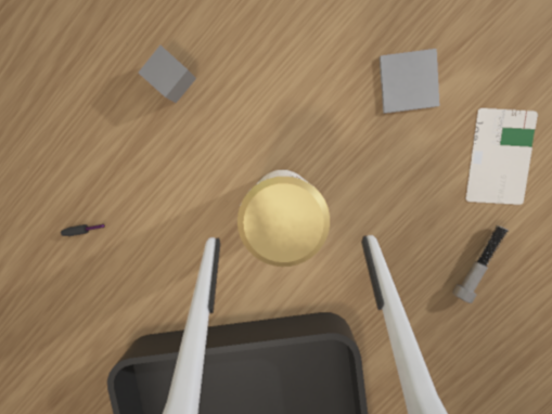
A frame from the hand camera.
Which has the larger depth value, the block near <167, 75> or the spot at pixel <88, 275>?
I think the spot at pixel <88, 275>.
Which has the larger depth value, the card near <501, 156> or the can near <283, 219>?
I think the card.
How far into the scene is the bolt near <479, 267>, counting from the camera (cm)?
I'd say 31.2 cm.
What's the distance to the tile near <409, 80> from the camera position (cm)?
It's about 30.0 cm away.
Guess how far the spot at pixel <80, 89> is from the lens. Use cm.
Its depth is about 30.8 cm.
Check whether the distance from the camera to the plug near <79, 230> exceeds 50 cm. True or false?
false
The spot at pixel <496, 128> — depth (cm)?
It's 30.8 cm away.
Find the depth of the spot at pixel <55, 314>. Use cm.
About 33.9 cm from the camera.
